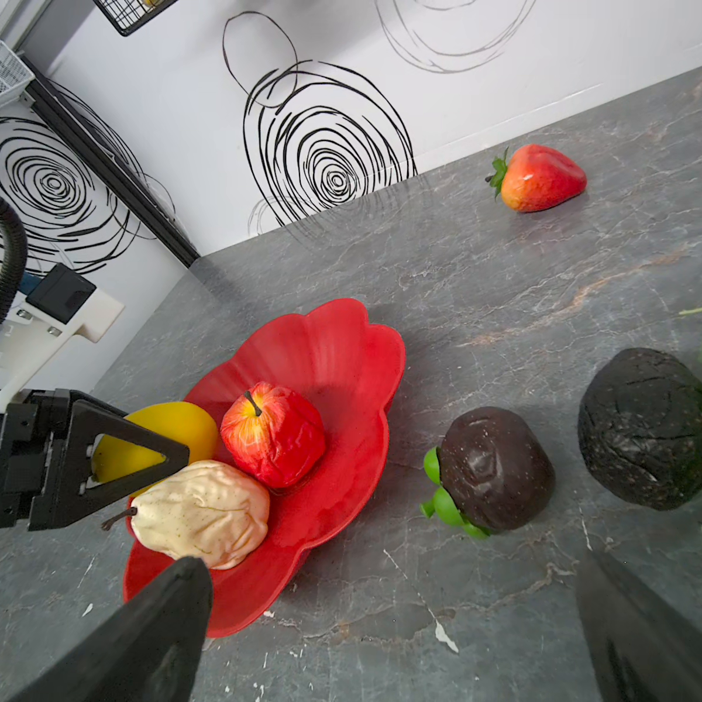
Given the red apple located at (x=273, y=434) and the yellow lemon located at (x=183, y=422), the object more distant from the gripper's fingertips is the yellow lemon.
If the red fruit bowl located at (x=336, y=357) were picked up and set down at the yellow lemon located at (x=183, y=422), it would have traveled across the image to the left.
